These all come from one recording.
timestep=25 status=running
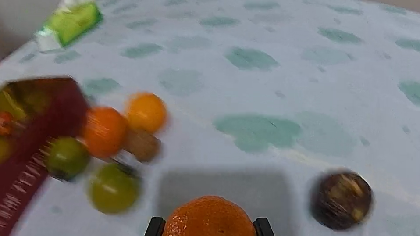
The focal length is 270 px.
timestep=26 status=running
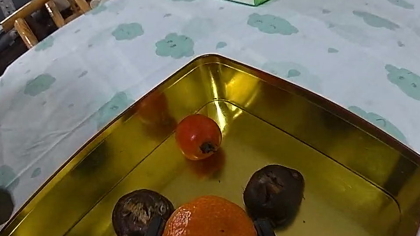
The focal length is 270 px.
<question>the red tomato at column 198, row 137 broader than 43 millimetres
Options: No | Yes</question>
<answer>No</answer>
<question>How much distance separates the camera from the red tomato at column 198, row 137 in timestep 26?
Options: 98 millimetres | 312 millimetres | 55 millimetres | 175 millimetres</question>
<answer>175 millimetres</answer>
